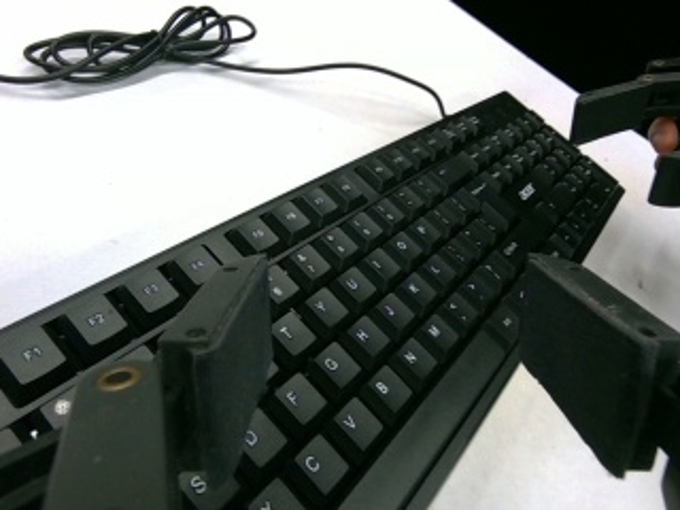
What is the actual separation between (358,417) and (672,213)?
385 millimetres

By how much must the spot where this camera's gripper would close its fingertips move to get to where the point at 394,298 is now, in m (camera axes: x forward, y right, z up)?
(0.081, 0.009, -0.011)

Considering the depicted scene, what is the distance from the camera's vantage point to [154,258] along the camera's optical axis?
168mm

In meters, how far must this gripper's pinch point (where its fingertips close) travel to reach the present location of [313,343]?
0.064

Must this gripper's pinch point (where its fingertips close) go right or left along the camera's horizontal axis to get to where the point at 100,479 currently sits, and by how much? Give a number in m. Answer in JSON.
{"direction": "left", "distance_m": 0.039}

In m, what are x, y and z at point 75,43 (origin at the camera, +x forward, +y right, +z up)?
(0.242, -0.136, 0.109)

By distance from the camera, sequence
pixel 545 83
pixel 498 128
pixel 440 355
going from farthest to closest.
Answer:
pixel 545 83 > pixel 498 128 > pixel 440 355

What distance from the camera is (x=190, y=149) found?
23.8 cm

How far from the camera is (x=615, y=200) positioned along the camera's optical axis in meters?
0.338

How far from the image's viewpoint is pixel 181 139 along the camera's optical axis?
0.241 metres

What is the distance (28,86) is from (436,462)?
0.249 m

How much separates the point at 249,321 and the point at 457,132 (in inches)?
9.92

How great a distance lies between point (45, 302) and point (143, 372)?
125 millimetres

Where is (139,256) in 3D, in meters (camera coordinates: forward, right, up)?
(0.190, -0.081, 0.000)

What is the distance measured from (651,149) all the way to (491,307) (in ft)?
1.253

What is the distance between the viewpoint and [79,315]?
14.4 cm

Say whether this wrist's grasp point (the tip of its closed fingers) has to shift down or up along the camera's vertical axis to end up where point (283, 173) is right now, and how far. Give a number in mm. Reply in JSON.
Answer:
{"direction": "up", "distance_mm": 52}

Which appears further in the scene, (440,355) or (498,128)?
(498,128)

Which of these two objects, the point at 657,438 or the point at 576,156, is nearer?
the point at 657,438

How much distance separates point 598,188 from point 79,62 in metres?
0.339

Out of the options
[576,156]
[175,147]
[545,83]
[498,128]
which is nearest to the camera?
[175,147]

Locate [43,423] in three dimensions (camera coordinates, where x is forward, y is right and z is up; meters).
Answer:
(0.126, -0.079, -0.045)

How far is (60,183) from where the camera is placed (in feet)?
0.650

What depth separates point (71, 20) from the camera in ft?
0.888

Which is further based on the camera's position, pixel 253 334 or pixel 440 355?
pixel 440 355

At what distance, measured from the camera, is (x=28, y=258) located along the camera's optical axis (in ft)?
0.569

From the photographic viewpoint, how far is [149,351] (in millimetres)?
144
